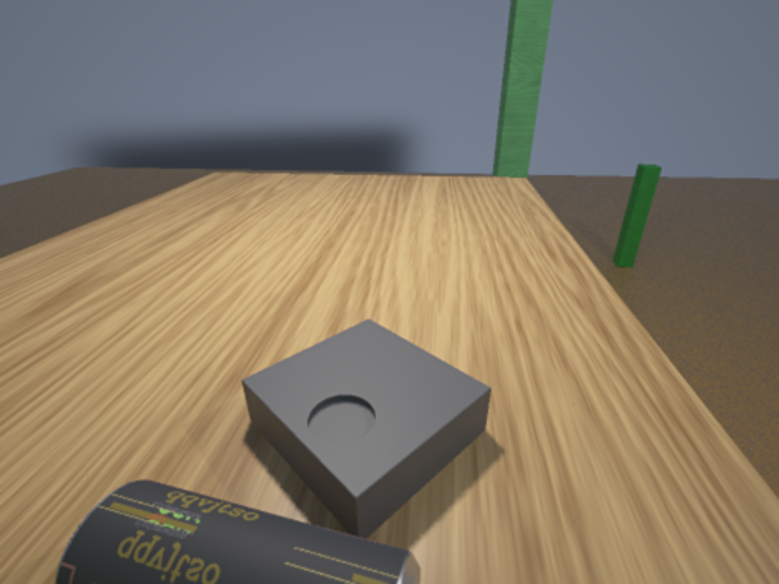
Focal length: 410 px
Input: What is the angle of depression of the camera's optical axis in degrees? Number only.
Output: 28
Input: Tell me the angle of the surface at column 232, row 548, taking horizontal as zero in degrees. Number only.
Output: 1
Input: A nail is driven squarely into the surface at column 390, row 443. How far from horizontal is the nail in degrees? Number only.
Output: 90
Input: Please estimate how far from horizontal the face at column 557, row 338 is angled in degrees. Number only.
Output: 0
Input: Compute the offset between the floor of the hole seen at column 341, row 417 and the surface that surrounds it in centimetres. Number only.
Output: 0.5
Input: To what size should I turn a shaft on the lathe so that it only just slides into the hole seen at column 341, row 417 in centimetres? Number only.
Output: 3.8
